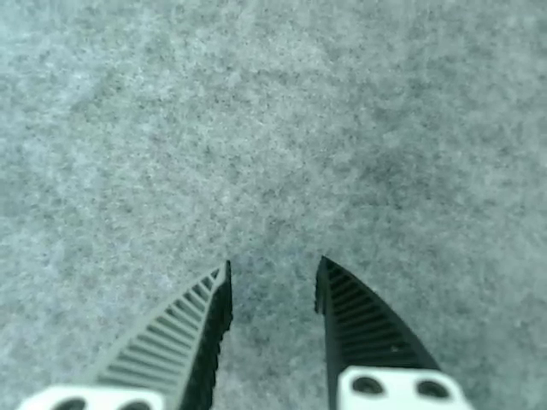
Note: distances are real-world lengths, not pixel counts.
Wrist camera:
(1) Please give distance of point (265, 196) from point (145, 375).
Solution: About 3.2 in.
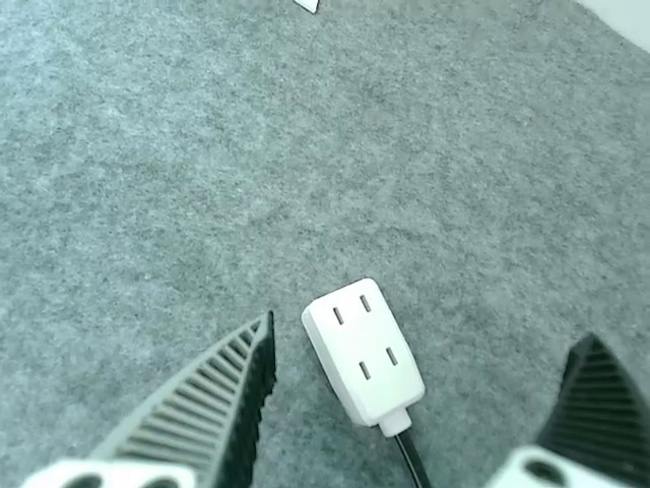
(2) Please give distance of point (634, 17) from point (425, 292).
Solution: About 7.7 in.
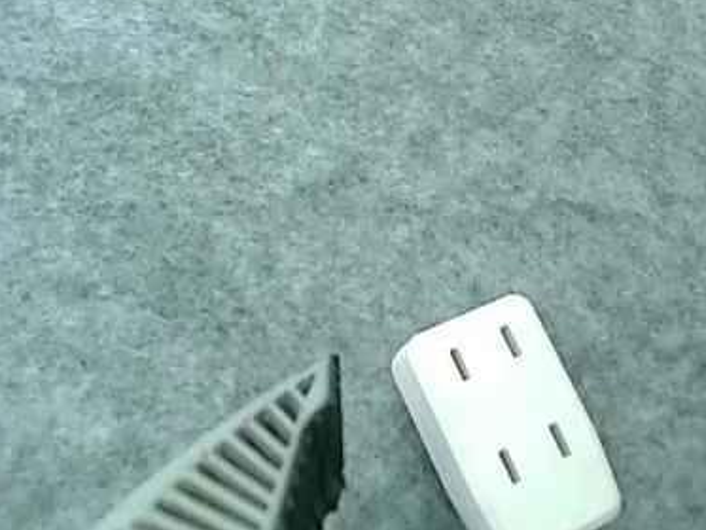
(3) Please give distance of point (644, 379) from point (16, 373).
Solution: About 4.4 in.
